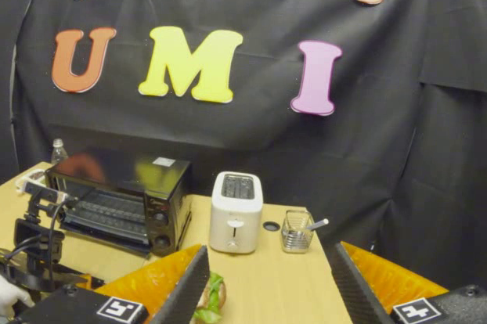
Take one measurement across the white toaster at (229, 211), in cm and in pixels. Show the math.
Physical span ≈ 11.3 cm
Edge pixels: (211, 210), (260, 214)
Span in pixels = √((260 - 211)² + (214 - 210)²) = 49 px
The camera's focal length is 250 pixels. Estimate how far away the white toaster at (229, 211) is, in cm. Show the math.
Depth = focal length × physical span / span in pixels = 250 × 11.3 / 49 = 57.7 cm
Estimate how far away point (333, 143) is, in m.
0.91
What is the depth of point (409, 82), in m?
0.85
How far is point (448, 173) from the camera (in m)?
0.68
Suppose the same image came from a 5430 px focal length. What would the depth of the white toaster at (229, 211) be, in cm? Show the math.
Depth = focal length × physical span / span in pixels = 5430 × 11.3 / 49 = 1252.2 cm
